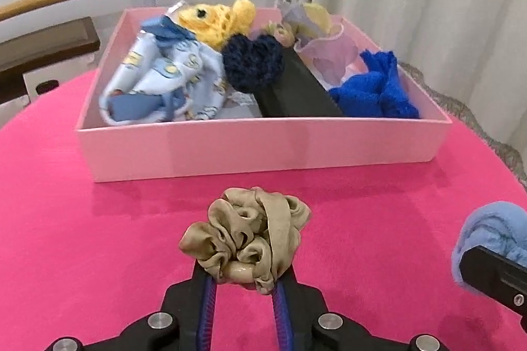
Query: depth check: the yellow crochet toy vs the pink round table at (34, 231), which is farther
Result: yellow crochet toy
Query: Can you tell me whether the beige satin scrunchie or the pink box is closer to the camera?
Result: beige satin scrunchie
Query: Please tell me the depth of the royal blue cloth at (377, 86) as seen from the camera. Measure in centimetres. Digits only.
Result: 27.2
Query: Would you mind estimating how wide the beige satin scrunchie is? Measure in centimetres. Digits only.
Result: 3.1
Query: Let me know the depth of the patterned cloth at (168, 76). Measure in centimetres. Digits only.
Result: 22.6
